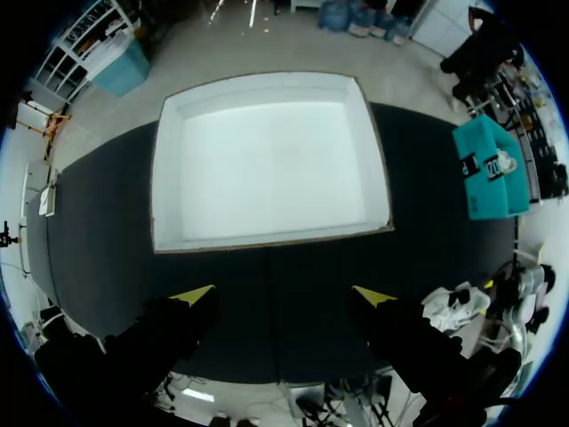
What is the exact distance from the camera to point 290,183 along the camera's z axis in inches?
13.86

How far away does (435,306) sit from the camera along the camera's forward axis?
32.8 centimetres

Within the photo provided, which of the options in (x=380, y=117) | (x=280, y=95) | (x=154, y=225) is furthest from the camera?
(x=380, y=117)

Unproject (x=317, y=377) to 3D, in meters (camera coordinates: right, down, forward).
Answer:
(0.082, 0.399, 0.339)

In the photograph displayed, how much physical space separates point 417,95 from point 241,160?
22.31 inches

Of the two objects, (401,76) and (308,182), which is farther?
(401,76)

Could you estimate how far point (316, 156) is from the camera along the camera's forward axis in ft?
1.164

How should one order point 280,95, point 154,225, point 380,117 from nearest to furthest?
point 154,225, point 280,95, point 380,117

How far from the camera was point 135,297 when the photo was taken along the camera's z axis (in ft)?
1.102

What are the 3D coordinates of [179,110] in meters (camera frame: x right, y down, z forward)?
(-0.229, -0.232, 0.310)

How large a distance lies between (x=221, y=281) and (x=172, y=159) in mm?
262

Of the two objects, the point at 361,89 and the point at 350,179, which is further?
the point at 350,179

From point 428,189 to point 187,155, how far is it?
568 mm

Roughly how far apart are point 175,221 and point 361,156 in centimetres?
38.3

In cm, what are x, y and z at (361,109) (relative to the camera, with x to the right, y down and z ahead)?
(13.9, -19.7, 28.1)

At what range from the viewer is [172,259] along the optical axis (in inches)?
13.47

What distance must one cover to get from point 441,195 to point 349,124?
301 millimetres

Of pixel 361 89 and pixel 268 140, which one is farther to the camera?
pixel 268 140

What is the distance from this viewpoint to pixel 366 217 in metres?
0.341

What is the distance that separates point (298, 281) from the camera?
0.346m

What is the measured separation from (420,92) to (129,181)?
892mm

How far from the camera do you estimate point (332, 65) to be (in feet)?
1.376

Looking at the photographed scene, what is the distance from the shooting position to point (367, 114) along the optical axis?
0.866 ft
